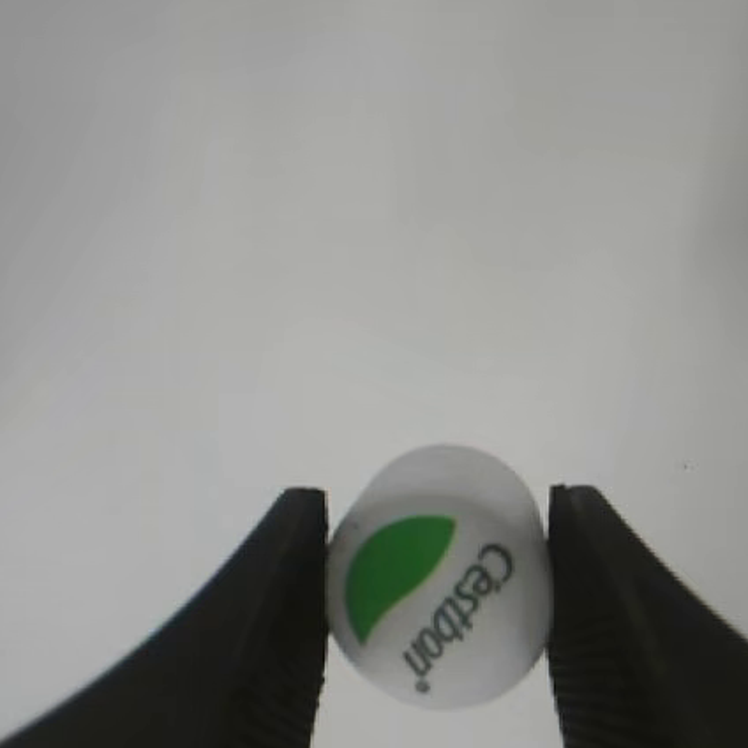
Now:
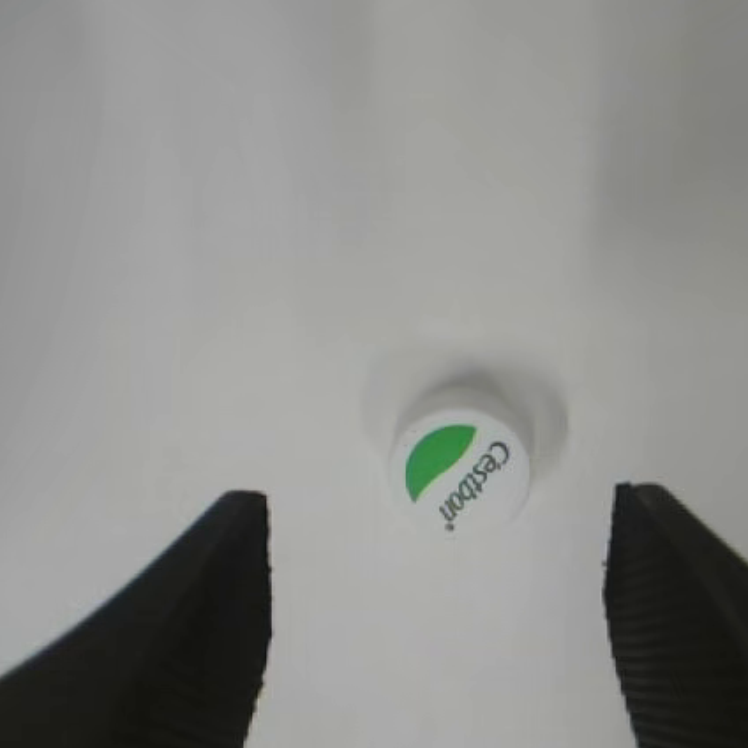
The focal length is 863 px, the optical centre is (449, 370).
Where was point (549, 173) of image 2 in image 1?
[667, 73]
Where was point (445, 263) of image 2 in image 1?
[554, 150]
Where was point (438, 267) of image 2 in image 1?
[547, 152]
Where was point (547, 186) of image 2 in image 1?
[663, 85]
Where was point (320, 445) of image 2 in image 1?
[408, 314]
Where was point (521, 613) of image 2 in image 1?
hidden
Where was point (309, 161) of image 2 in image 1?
[440, 36]
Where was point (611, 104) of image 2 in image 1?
[735, 13]
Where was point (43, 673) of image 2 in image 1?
on the gripper
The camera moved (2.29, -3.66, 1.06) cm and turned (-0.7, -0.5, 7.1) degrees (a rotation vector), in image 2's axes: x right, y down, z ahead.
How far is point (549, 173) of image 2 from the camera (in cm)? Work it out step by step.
In image 1: (667, 73)
Lens distortion: small
With the camera's turn undone = (667, 73) rotated by (0.7, 0.5, -7.1) degrees = (637, 35)
Disparity in y = 35 − 173 = -138 px
Pixels from centre = 35 − 370 = -335 px
Depth = (focal length × move down − pixels from centre × move ahead) ÷ disparity = (863 × (-3.66) − (-335) × 1.06) ÷ (-138) = (-3158.58 − (-355.1)) ÷ (-138) = -2803.48 ÷ (-138) = 20.3 cm
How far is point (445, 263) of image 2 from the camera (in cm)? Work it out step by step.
In image 1: (554, 150)
Lens distortion: small
With the camera's turn undone = (554, 150) rotated by (0.7, 0.5, -7.1) degrees = (533, 127)
Disparity in y = 127 − 263 = -136 px
Pixels from centre = 127 − 370 = -243 px
Depth = (focal length × move down − pixels from centre × move ahead) ÷ disparity = (863 × (-3.66) − (-243) × 1.06) ÷ (-136) = (-3158.58 − (-257.58)) ÷ (-136) = -2901 ÷ (-136) = 21.3 cm
